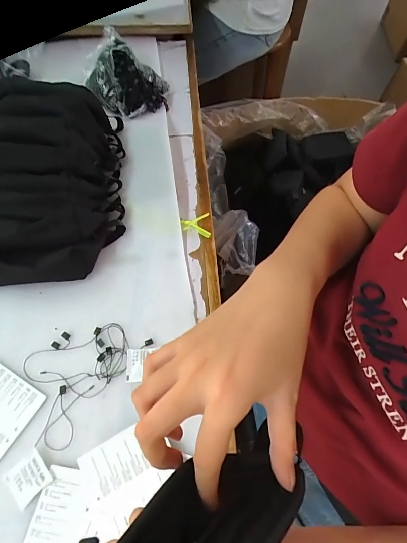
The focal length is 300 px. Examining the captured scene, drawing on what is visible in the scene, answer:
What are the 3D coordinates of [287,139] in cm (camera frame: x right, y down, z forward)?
(25.6, -40.1, 92.2)

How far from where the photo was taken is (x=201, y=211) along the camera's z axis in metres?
0.497

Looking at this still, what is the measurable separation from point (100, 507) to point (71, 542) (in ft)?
0.136

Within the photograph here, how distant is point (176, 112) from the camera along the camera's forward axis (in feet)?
1.994

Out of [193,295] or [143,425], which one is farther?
[193,295]

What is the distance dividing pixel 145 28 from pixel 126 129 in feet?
1.041

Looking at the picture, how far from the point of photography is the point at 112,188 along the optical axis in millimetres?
495

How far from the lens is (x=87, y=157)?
46.1cm

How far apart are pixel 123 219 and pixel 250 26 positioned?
27.47 inches

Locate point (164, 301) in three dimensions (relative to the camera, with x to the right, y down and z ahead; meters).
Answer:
(-0.055, 0.043, 0.427)

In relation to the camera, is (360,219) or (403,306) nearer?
(403,306)

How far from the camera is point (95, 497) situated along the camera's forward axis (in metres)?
0.306

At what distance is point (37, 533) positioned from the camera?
30.2 centimetres

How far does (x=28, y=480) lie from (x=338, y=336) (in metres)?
0.350

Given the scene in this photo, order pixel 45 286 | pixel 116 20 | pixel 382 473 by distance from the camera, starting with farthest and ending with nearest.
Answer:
pixel 116 20
pixel 45 286
pixel 382 473

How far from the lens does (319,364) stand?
28.7 centimetres

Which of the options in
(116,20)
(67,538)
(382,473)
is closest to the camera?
(382,473)

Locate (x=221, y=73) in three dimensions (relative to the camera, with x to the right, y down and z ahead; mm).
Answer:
(60, -646, 990)

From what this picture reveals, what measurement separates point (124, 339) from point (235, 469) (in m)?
0.233

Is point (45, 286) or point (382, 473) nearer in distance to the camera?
point (382, 473)

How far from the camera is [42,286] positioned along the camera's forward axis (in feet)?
1.414

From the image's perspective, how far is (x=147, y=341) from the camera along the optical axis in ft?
1.289

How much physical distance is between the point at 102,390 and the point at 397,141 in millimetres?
393
